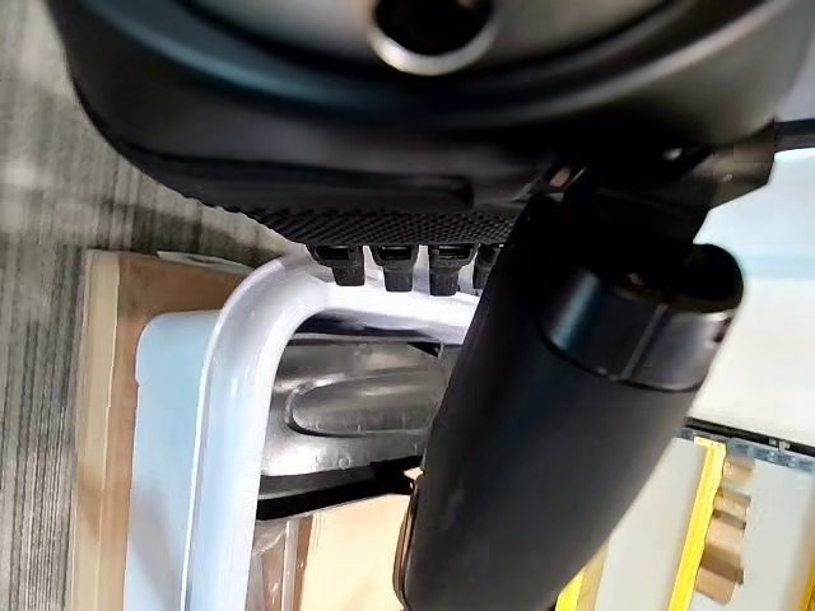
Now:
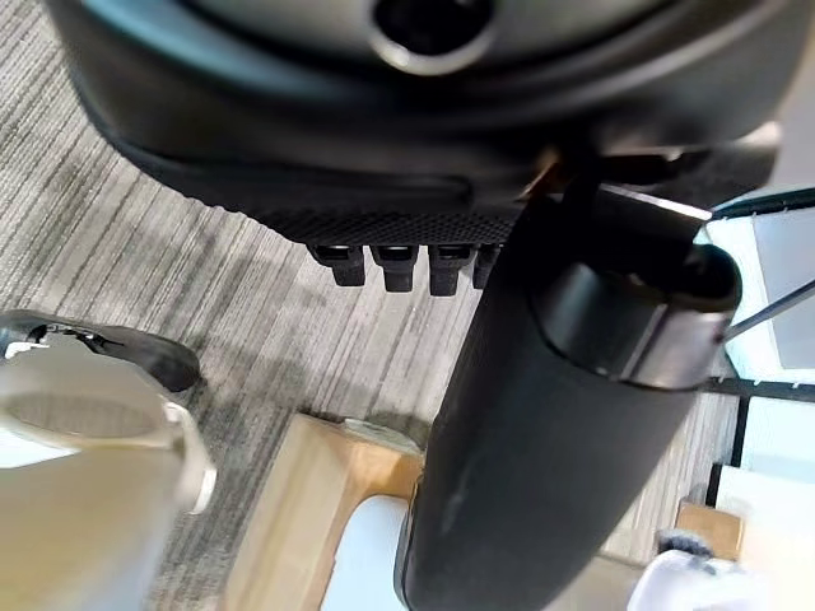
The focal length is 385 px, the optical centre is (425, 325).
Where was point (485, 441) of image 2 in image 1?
on the gripper
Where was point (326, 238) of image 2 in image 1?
on the gripper
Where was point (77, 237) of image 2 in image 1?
out of view
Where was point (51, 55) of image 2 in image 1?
out of view
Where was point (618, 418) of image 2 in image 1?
on the gripper
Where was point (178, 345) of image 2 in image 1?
out of view
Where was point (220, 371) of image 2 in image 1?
out of view
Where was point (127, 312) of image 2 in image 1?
out of view
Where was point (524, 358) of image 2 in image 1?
on the gripper
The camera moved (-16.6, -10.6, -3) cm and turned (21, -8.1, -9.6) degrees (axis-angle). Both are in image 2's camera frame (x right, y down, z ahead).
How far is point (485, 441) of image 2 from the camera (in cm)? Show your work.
In image 1: it moves with the camera, so can't triangulate
Estimated depth ≈ 7.6 cm
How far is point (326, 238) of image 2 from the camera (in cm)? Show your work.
In image 1: it moves with the camera, so can't triangulate
Estimated depth ≈ 9.9 cm
